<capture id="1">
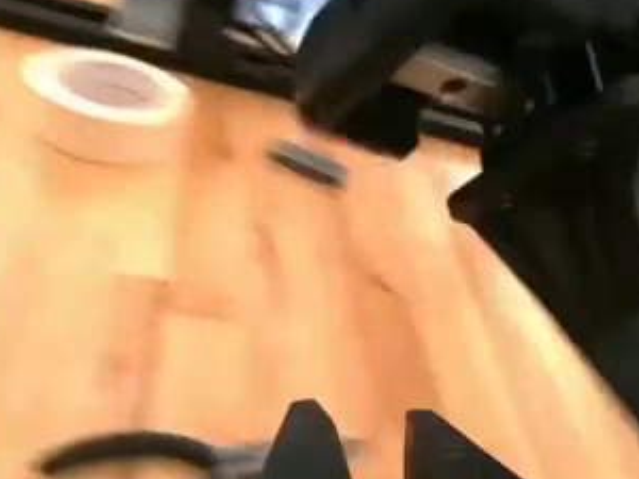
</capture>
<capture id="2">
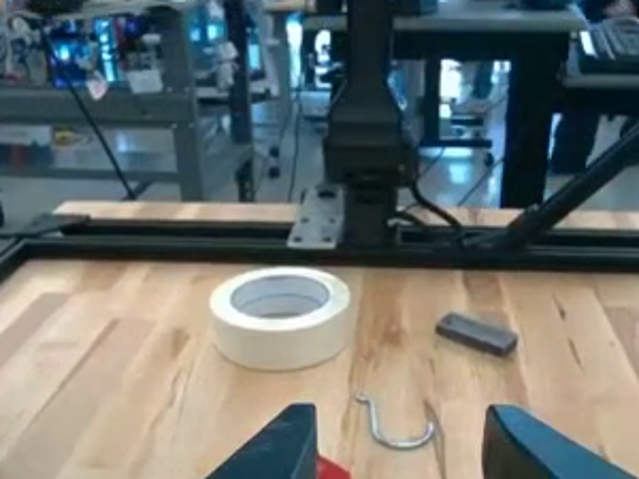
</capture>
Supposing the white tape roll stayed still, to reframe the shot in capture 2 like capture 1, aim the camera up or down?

down

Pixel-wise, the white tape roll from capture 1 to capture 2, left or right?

right

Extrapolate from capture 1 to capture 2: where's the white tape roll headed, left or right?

right

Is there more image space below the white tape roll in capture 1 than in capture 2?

yes

